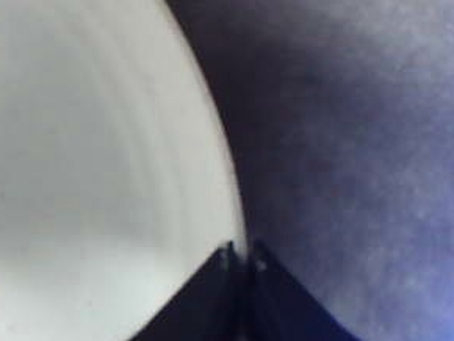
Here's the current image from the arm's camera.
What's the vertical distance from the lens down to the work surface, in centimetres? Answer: It's 15.9 centimeters up.
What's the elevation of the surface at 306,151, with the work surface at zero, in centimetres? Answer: Its height is 0.0 centimeters.
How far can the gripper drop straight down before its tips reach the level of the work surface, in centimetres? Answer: The tips are 3.1 centimeters up.
